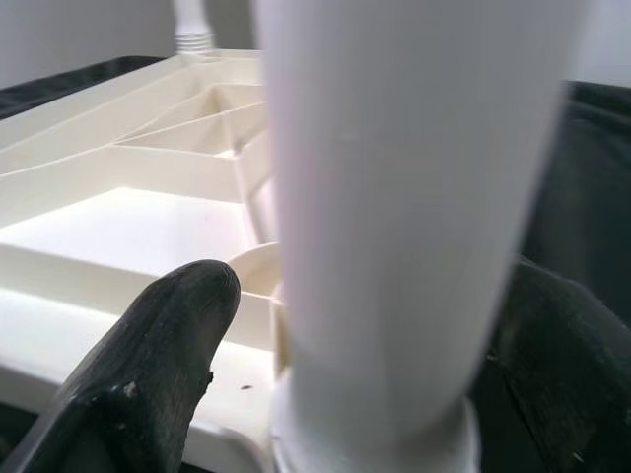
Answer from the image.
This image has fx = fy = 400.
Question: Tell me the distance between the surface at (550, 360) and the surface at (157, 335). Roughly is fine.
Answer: about 0.07 metres

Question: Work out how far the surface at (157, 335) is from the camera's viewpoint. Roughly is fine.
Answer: about 0.07 metres

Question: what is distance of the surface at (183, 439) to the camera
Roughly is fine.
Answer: about 0.07 metres

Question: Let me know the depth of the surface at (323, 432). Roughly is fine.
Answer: about 0.08 metres

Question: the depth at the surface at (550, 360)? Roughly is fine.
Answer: about 0.07 metres

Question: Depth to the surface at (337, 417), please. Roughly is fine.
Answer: about 0.08 metres

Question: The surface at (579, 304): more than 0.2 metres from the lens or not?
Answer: nope

